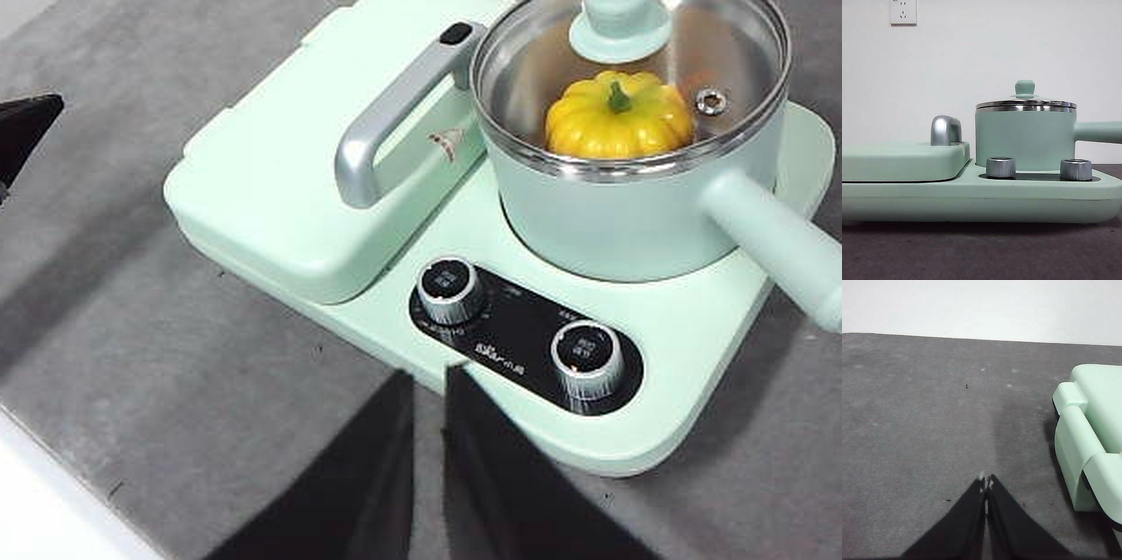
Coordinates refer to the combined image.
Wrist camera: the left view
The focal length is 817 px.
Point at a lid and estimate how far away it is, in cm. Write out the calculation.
Location: (632, 40)
Edge pixels: (477, 103), (789, 37)
Size in the image = √((789 - 477)² + (103 - 37)²) = 319 px
Real size ≈ 15.4 cm
Depth = focal length × real size / size in the image = 817 × 15.4 / 319 = 39.4 cm
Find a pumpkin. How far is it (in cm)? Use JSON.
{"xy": [620, 121], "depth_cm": 43.9}
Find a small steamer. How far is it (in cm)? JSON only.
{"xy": [632, 220], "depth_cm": 39.4}
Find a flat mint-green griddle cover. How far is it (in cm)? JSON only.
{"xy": [300, 155], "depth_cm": 51.3}
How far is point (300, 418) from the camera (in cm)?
49.1
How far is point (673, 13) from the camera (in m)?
0.44
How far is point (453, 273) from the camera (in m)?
0.44
